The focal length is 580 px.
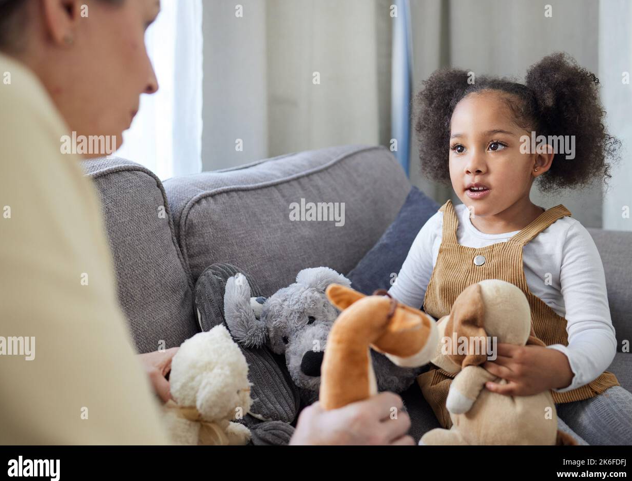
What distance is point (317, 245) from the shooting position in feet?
4.65

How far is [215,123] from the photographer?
209cm

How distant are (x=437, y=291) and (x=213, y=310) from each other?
0.43m

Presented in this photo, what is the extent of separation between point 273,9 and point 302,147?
545mm

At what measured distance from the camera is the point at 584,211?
2.33 metres

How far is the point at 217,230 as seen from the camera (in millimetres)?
1179

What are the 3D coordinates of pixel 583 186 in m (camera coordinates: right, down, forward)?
(0.60, -0.12, 1.31)

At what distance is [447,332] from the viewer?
88 cm

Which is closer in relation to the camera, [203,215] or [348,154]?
[203,215]

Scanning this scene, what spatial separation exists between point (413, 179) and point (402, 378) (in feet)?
5.14

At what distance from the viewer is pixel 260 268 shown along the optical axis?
4.00 feet

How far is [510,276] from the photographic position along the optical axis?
3.48 ft

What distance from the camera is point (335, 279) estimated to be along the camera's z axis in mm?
1055

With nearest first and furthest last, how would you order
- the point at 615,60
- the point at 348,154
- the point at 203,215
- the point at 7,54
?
the point at 7,54
the point at 203,215
the point at 348,154
the point at 615,60

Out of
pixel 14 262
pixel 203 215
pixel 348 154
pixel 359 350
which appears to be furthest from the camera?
pixel 348 154

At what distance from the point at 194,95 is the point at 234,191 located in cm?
84

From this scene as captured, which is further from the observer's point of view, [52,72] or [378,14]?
[378,14]

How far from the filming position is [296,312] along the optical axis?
0.99 meters

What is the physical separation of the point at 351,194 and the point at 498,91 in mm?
611

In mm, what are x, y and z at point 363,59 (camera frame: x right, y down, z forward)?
(192, -737, 2355)

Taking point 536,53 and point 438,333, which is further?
point 536,53

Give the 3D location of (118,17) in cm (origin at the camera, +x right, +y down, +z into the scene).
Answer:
(-17, -19, 50)

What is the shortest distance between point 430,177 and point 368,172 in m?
0.43
